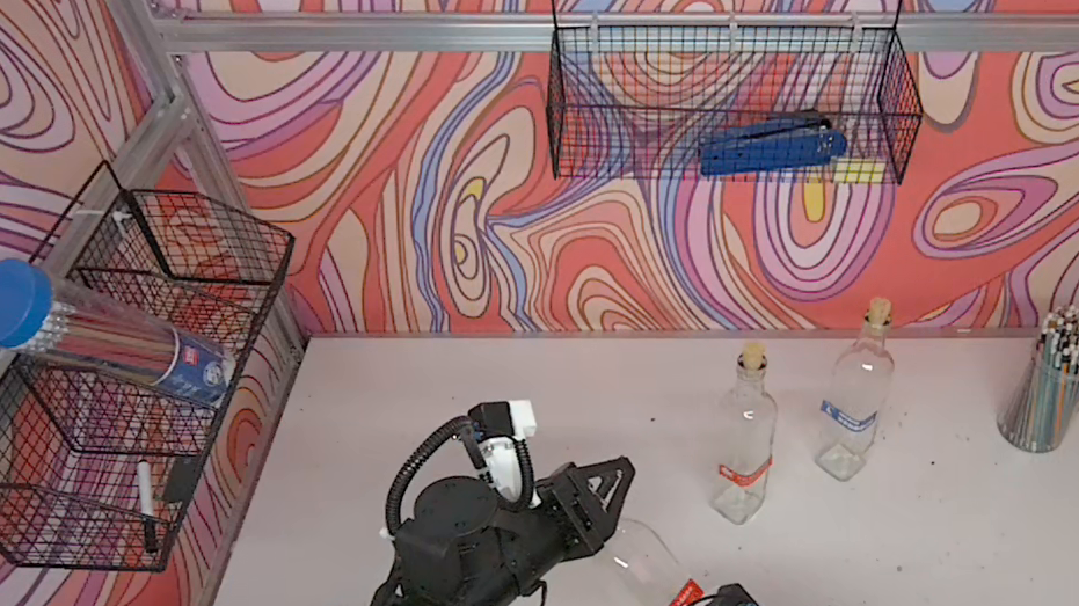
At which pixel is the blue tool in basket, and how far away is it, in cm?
(774, 145), 92.2 cm
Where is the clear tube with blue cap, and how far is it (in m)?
(14, 303), 0.638 m
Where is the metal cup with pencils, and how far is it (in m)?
(1036, 415), 1.057 m
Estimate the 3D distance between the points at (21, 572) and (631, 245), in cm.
75.7
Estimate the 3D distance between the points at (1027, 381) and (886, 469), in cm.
20.1
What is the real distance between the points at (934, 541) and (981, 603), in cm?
8.9
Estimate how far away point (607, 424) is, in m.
1.139
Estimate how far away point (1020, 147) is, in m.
1.035
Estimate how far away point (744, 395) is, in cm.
88.4
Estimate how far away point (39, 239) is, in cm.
73.0
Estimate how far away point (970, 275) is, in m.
1.195
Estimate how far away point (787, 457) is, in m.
1.103
